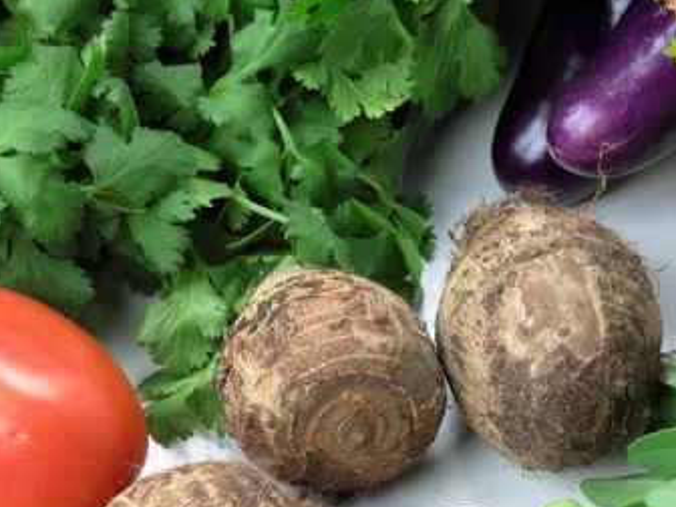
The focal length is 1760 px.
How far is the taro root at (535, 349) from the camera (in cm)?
38.3
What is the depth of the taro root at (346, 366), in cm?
38.3
